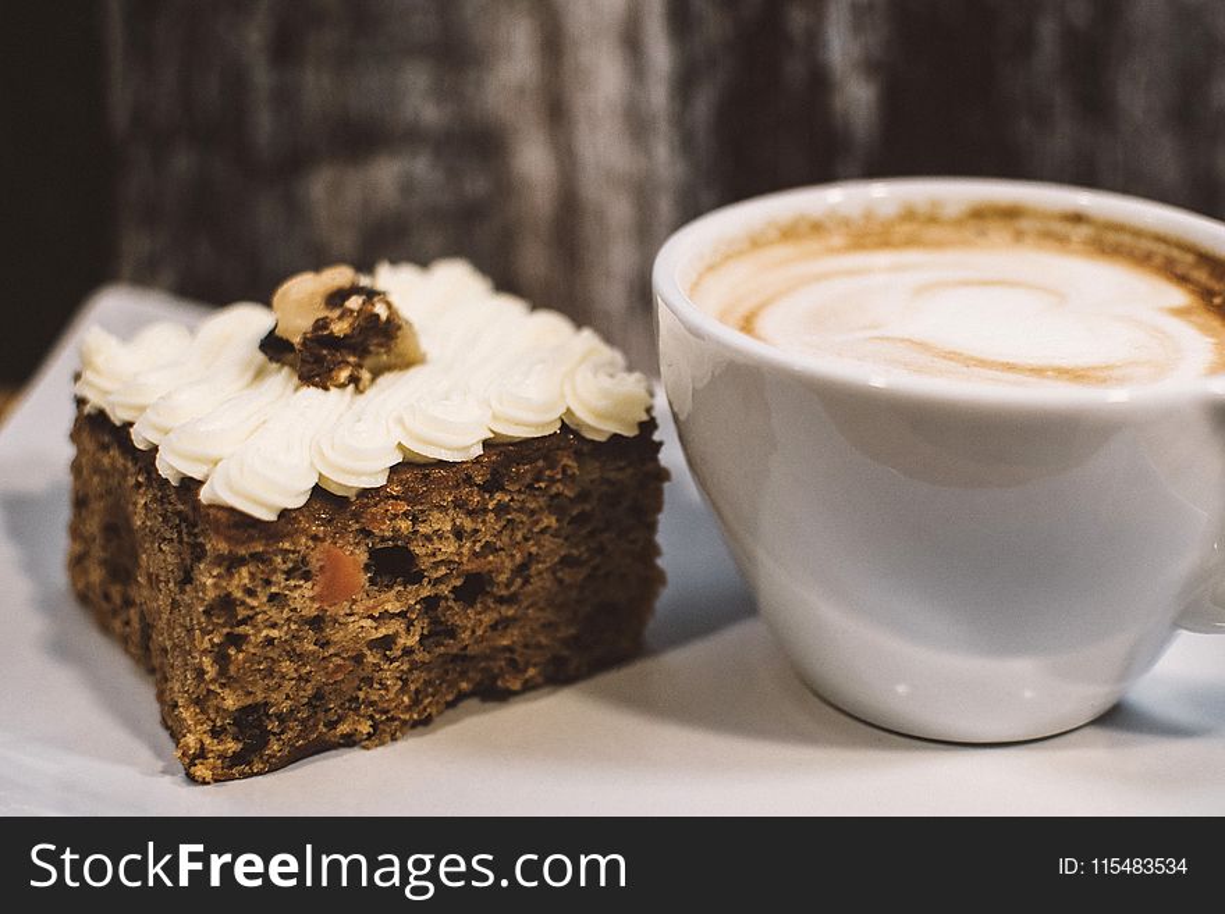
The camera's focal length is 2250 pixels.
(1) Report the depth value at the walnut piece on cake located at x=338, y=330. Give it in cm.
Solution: 32.8
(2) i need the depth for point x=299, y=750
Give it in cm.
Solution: 32.3
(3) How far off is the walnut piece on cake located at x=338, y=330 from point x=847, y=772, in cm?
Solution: 9.7
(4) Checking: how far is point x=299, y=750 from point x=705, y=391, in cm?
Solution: 7.8
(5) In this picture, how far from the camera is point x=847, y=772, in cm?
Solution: 31.9
